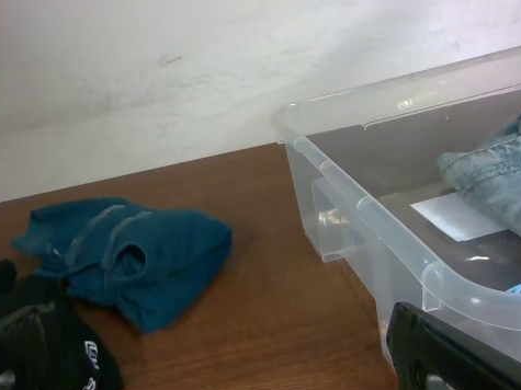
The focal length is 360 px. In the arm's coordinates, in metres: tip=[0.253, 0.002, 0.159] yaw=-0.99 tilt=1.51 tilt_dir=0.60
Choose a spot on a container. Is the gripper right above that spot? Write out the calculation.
Container: pixel (365, 136)
Where the gripper would land: below the picture
Offset right in the picture ≈ 0.137 m
Offset up in the picture ≈ 0.288 m
Picture right, in the arm's axes = (cos(yaw), sin(yaw)) = (cos(-0.99), sin(-0.99)) = (0.549, -0.836)
Picture up, in the arm's axes = (-sin(yaw), cos(yaw)) = (0.836, 0.549)
Move = offset right × picture right + offset up × picture up = 0.137 × (0.549, -0.836) + 0.288 × (0.836, 0.549) = (0.316, 0.044) m
New position = tip + move = (0.253, 0.002) + (0.316, 0.044) = (0.569, 0.046) m
Distance to move = √(0.316² + 0.044²) = 0.319 m
Lined up (within 0.02 m)? 0.319 ≥ 0.02, so no
